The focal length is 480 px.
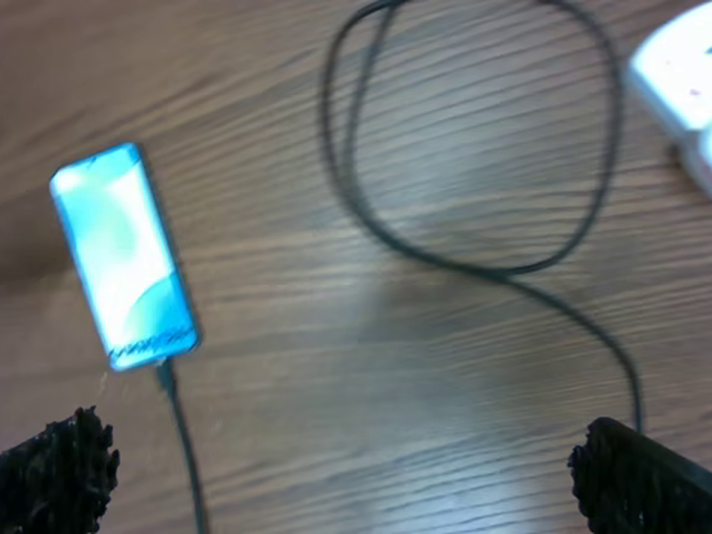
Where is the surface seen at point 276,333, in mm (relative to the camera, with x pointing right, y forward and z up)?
(-57, 348, -48)

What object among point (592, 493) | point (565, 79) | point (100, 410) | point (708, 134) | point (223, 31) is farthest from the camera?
point (100, 410)

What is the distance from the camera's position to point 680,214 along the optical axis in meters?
0.304

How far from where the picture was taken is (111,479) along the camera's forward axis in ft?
0.307

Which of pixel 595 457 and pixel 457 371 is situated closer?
pixel 595 457

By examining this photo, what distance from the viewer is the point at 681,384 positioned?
312 millimetres

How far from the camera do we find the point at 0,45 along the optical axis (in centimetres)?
36.2

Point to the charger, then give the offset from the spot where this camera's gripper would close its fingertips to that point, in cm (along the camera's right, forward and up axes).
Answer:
(476, 267), offset (8.2, 22.9, 3.4)

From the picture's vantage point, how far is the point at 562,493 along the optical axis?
12.92 inches

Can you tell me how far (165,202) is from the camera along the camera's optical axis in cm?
35.2

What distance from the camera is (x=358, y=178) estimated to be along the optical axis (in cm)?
33.1

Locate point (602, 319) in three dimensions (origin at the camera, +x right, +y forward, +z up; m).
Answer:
(0.162, 0.316, -0.034)

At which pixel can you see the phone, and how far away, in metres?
(123,254), 0.351 metres

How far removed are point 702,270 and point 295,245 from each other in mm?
266

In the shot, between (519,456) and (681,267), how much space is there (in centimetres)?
16.3

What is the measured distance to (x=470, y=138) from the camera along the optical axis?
31.8 cm

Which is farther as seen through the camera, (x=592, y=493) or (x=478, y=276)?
(x=478, y=276)

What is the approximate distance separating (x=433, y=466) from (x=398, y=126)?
0.237m

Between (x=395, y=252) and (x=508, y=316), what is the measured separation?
0.087 meters
